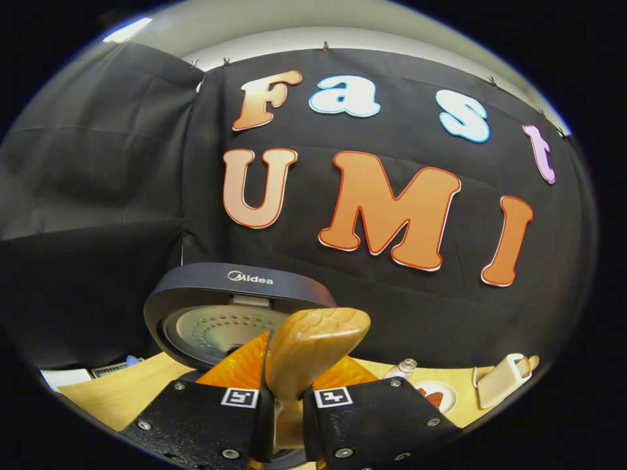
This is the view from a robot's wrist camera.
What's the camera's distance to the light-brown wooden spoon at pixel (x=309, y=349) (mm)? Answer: Approx. 61 mm.
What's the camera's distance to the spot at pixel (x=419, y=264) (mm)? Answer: Approx. 509 mm.
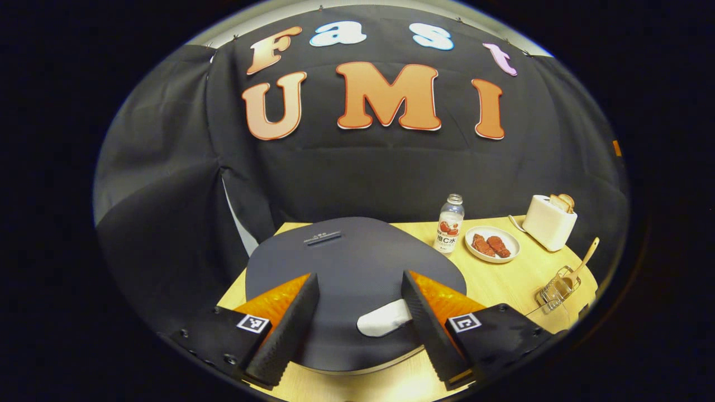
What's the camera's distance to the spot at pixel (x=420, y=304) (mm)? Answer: Approx. 96 mm.
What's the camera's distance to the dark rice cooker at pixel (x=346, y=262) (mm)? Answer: Approx. 182 mm.
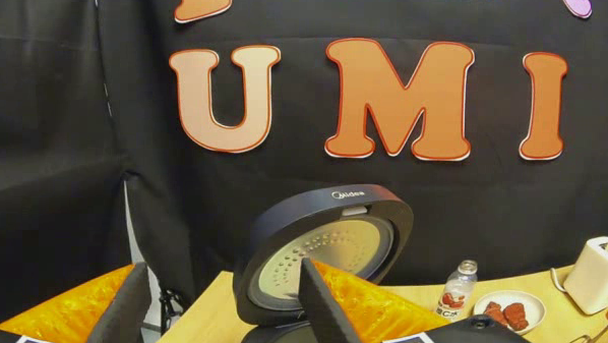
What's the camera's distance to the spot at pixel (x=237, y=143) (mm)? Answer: Approx. 825 mm.
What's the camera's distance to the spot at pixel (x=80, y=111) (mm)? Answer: Approx. 728 mm.
